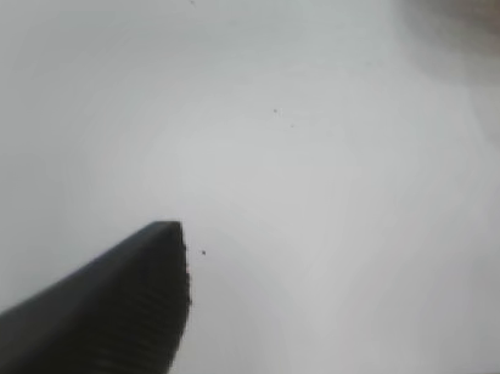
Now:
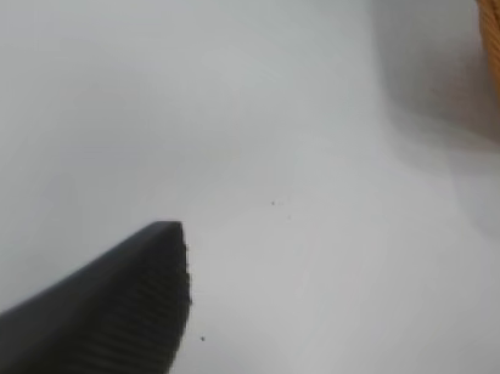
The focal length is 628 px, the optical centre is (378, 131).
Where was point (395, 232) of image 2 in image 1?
[406, 145]
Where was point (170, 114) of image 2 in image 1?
[162, 4]
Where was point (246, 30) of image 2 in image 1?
out of view
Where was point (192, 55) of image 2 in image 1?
out of view
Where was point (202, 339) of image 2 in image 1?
[205, 254]
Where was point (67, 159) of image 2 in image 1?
[50, 53]
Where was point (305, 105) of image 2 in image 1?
out of view
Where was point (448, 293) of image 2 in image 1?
[459, 211]
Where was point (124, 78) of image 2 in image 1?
out of view
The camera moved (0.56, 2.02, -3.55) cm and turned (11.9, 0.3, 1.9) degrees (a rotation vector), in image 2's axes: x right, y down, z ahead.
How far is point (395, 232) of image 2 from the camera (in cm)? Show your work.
Match in image 1: (406, 145)
Lens distortion: small
With the camera's turn undone = (406, 145) rotated by (-11.9, -0.3, -1.9) degrees = (406, 277)
Disparity in y = 277 − 232 = 45 px
Pixels from centre = 277 − 131 = 146 px
Depth = (focal length × move down − pixels from centre × move ahead) / disparity = (628 × 2.02 − 146 × (-3.55)) / 45 = (1268.56 − (-518.3)) / 45 = 1786.86 / 45 = 39.7 cm
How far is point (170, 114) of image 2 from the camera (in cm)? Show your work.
Match in image 1: (162, 4)
Lens distortion: small
With the camera's turn undone = (162, 4) rotated by (-11.9, -0.3, -1.9) degrees = (161, 143)
Disparity in y = 143 − 114 = 29 px
Pixels from centre = 143 − 131 = 12 px
Depth = (focal length × move down − pixels from centre × move ahead) / disparity = (628 × 2.02 − 12 × (-3.55)) / 29 = (1268.56 − (-42.6)) / 29 = 1311.16 / 29 = 45.2 cm
